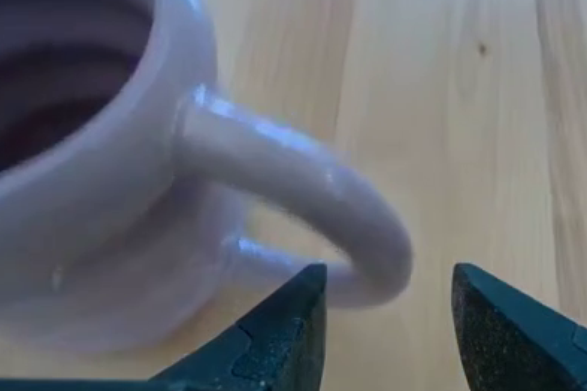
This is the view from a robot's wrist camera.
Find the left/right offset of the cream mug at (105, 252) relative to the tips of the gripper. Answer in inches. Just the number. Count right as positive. -2.2
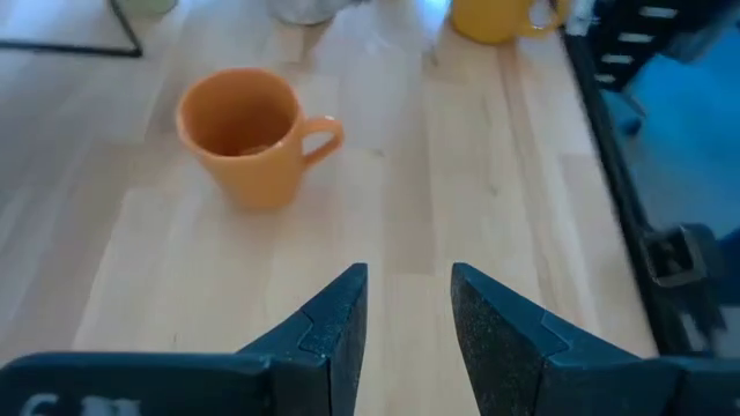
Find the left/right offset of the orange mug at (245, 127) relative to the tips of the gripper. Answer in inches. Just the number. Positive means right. -4.9
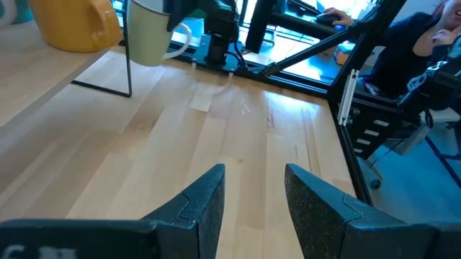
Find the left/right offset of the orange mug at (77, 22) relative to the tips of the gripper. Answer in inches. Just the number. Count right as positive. -8.8
